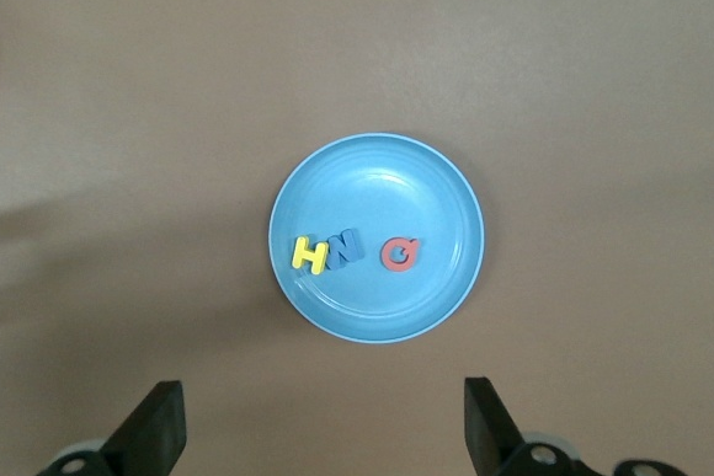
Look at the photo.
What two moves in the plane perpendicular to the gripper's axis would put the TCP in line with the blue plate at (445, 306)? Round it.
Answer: Right by 10 cm / down by 6 cm.
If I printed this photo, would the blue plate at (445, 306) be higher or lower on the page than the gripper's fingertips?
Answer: Higher.
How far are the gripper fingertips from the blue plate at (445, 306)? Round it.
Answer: 30 cm.
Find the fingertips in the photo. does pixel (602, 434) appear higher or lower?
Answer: Lower.
